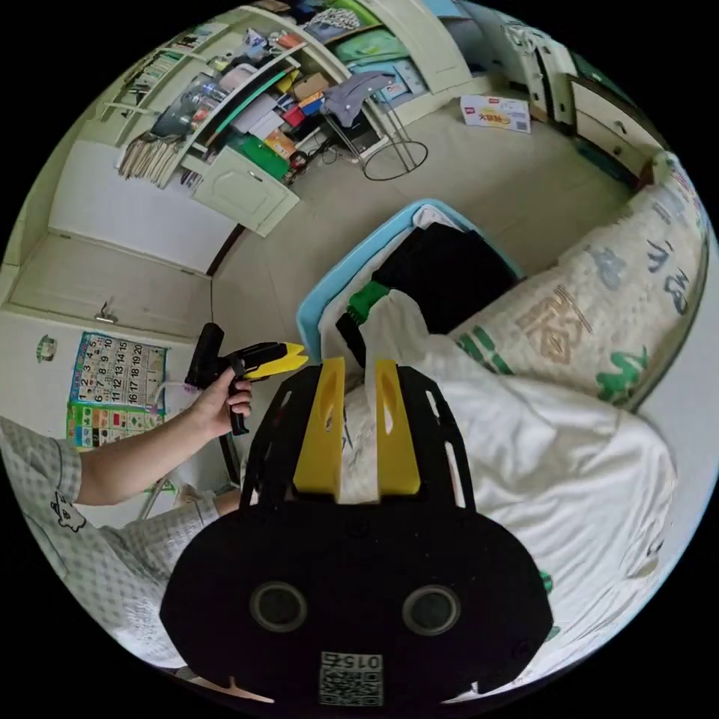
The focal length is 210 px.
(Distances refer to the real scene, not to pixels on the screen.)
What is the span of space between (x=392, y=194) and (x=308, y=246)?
0.666 metres

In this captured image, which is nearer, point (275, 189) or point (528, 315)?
point (528, 315)

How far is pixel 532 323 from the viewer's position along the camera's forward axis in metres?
0.198

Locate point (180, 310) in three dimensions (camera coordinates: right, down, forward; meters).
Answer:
(-1.874, -0.589, 1.760)

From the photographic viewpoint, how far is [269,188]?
49.24 inches

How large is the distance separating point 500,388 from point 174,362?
7.375ft

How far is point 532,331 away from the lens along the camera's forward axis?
196 millimetres

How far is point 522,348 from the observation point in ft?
0.658

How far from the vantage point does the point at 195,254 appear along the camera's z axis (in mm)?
1871

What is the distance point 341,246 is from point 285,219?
83.8cm

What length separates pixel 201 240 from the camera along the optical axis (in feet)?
5.808

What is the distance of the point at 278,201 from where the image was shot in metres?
1.392

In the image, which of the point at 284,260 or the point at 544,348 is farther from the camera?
the point at 284,260

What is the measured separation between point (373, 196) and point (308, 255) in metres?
0.577

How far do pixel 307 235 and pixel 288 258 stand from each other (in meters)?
0.219

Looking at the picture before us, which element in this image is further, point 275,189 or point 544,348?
point 275,189

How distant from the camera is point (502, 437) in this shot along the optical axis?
0.624 ft

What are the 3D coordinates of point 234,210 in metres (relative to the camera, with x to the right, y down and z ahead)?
(-0.990, -1.266, 1.286)

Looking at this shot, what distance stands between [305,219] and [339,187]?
364 mm

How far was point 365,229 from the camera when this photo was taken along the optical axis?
1.090 meters

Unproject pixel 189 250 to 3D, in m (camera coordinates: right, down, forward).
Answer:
(-1.939, -1.336, 1.780)

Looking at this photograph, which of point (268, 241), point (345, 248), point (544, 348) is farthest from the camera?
point (268, 241)

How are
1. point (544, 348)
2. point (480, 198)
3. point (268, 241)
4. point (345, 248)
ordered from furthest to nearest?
point (268, 241) → point (345, 248) → point (480, 198) → point (544, 348)
